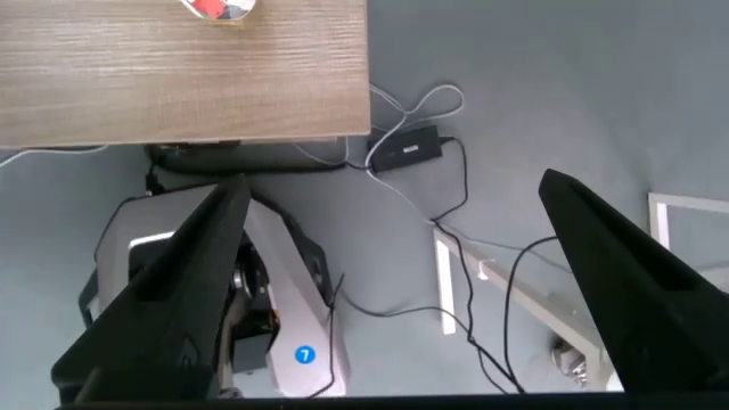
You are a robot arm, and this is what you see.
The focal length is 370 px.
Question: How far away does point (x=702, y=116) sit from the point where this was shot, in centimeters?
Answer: Depth: 119.2 cm.

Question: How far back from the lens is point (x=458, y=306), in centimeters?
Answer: Somewhere near 119.4 cm.

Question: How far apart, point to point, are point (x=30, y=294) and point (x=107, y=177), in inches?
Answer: Around 14.9 in, point to point.

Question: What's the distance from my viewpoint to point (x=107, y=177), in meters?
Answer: 0.972 m.

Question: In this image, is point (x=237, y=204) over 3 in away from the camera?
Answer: yes

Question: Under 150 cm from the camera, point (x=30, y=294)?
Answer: yes

